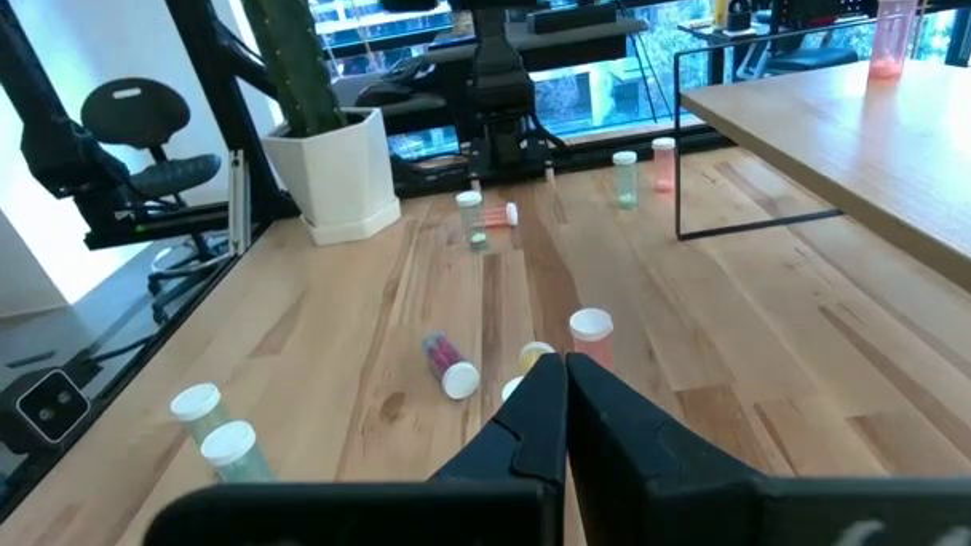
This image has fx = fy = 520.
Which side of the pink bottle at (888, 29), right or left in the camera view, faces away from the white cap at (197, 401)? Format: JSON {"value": "right"}
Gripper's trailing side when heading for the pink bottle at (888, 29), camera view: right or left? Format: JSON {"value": "left"}
